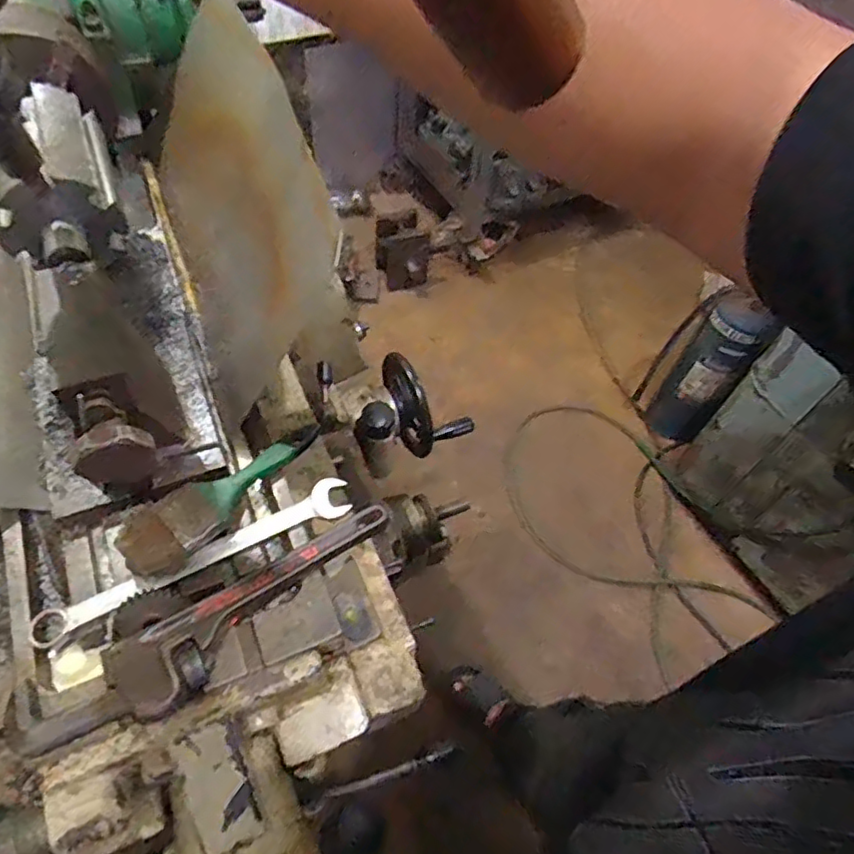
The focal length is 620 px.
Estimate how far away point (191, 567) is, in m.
0.538
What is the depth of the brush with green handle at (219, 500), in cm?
58.1
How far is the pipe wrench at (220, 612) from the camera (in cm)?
52.7
